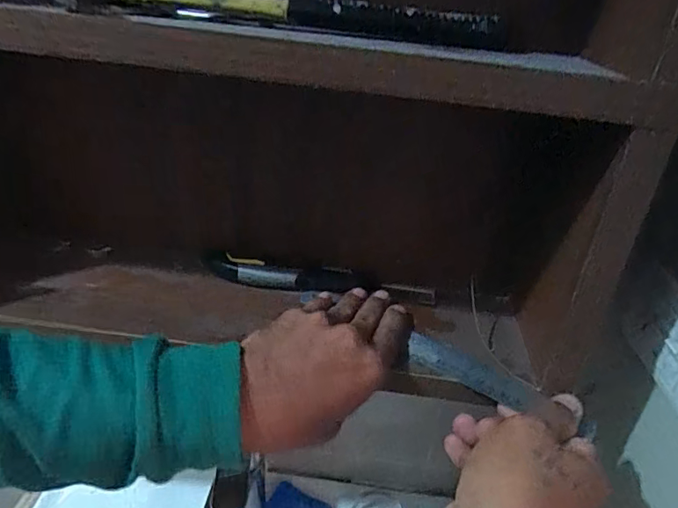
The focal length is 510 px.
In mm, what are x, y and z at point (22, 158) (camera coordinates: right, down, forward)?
(-221, -67, 362)

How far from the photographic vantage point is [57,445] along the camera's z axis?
27.1 cm

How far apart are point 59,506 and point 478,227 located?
0.57 meters

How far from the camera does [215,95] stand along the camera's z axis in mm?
304

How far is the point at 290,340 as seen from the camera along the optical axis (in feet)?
1.04

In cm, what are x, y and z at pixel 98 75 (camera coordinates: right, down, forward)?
(-13.6, -10.2, 29.3)

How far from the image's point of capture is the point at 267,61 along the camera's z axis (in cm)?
26.8

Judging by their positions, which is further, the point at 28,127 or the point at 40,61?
the point at 28,127

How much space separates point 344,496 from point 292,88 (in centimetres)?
50.3

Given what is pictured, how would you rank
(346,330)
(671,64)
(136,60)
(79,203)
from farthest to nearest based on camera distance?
(79,203) > (346,330) > (136,60) > (671,64)

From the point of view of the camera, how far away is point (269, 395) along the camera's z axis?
29.6cm

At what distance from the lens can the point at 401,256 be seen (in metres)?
0.47

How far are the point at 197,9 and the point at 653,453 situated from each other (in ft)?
1.49

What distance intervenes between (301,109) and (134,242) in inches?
8.96

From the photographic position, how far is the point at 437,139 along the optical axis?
0.35 metres

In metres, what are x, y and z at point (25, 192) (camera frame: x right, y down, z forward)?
(-0.236, -0.047, 0.391)

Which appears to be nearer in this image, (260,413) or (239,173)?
(260,413)

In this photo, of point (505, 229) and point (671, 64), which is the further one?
point (505, 229)

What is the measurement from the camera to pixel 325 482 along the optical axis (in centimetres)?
62.8

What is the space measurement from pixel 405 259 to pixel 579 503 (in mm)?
249

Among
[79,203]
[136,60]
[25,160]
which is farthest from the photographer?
[79,203]

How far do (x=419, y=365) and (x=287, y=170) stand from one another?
0.17m

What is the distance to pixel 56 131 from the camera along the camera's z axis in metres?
0.34
